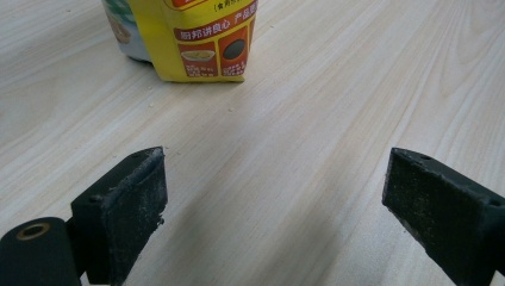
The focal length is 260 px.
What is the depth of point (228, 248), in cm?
10.7
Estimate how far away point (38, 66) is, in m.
0.148
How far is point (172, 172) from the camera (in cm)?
12.2
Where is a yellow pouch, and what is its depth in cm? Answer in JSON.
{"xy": [195, 31], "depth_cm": 10.6}
